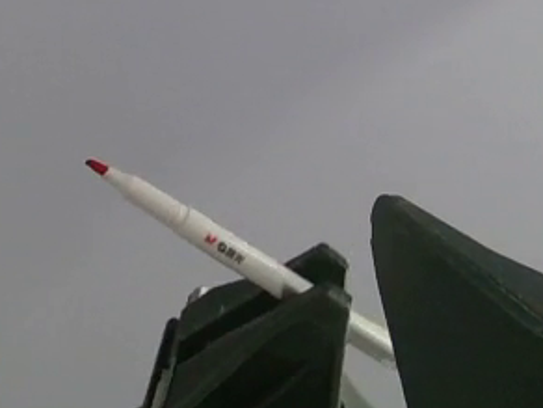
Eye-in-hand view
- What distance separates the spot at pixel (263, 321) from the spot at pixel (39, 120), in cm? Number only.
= 54.6
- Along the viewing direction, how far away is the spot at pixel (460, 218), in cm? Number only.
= 81.8
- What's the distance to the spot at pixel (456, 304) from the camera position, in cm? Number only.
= 10.9
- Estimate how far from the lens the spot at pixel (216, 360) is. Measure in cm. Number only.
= 25.8
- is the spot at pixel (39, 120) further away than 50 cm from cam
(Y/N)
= Y
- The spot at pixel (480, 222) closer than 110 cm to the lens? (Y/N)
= Y
